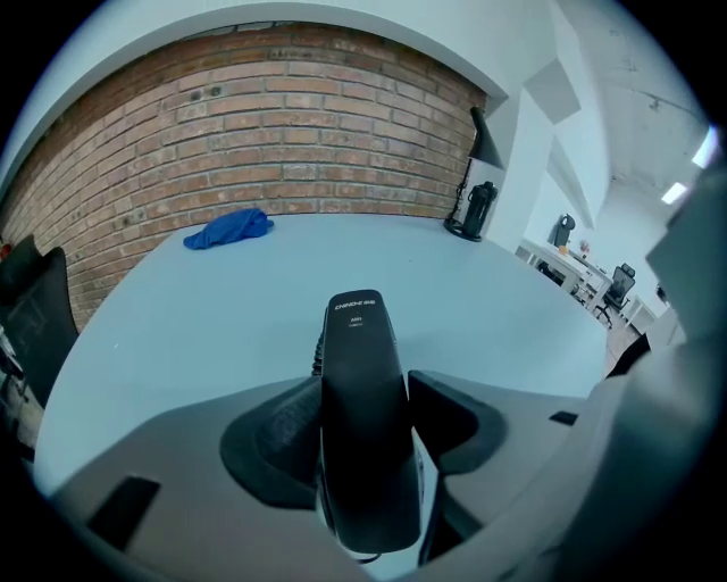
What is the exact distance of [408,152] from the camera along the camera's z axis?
54.9cm

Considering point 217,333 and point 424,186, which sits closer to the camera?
point 217,333

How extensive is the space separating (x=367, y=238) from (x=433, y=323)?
0.949 ft

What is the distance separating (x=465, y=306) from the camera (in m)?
0.25

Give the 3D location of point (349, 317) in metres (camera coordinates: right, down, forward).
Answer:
(-0.010, 0.021, 0.119)

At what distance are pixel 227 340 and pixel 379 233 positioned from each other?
16.83 inches

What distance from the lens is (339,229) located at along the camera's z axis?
1.531 feet

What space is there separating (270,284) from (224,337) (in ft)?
0.34

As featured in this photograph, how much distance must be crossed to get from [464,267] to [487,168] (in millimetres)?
644

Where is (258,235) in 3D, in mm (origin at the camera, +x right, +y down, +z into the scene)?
(-261, -131, 377)

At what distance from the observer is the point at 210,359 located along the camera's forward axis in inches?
5.42

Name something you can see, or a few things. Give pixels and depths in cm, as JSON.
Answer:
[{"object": "slim black plastic telephone handset", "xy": [361, 375], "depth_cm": 9.4}]

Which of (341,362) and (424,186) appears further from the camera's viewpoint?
(424,186)

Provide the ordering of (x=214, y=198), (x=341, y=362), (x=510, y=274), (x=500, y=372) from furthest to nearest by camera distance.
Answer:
(x=214, y=198), (x=510, y=274), (x=500, y=372), (x=341, y=362)

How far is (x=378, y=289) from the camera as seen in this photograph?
26.3 cm

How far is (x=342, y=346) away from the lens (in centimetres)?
10.5

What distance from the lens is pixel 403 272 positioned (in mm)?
314

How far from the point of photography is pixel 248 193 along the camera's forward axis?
0.46m
